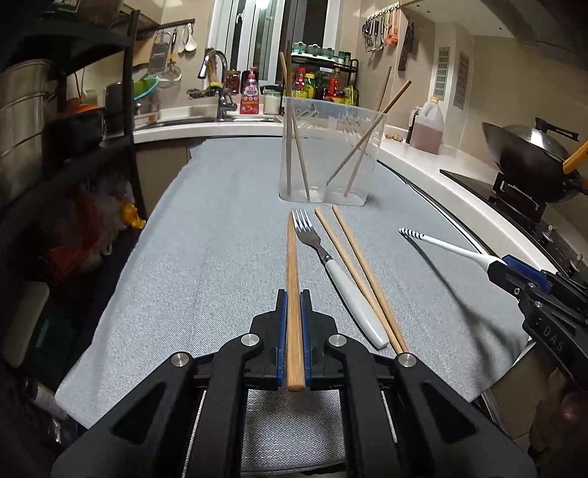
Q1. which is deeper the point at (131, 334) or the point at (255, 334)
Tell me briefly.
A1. The point at (131, 334) is further away.

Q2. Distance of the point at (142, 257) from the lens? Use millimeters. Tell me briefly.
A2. 202 mm, roughly.

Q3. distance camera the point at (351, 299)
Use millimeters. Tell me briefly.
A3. Close to 179 mm.

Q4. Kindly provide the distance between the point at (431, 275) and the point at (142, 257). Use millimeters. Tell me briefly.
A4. Somewhere around 323 mm.

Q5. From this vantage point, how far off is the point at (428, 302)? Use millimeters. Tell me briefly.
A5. I'd say 190 mm.

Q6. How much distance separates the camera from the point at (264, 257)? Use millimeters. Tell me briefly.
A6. It's about 225 mm away.

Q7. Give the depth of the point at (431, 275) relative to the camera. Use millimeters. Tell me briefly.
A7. Around 225 mm.

